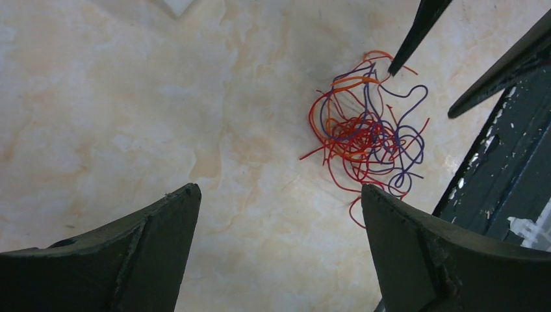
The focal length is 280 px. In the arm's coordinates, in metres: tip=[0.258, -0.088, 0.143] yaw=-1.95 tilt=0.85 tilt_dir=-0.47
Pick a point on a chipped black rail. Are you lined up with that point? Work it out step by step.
Chipped black rail: at (507, 169)
Spot straight below the gripper: (266, 171)
Offset right in the picture ≈ 0.288 m
Offset up in the picture ≈ -0.001 m
Picture right, in the arm's axes = (cos(yaw), sin(yaw)) = (cos(-1.95), sin(-1.95)) = (-0.370, -0.929)
Picture up, in the arm's axes = (-sin(yaw), cos(yaw)) = (0.929, -0.370)
Move = offset right × picture right + offset up × picture up = 0.288 × (-0.370, -0.929) + (-0.001) × (0.929, -0.370) = (-0.107, -0.267) m
New position = tip + move = (0.258, -0.088) + (-0.107, -0.267) = (0.151, -0.355) m
Distance to move = √((-0.107)² + (-0.267)²) = 0.288 m
Lined up (within 0.02 m)? 0.288 ≥ 0.02, so no
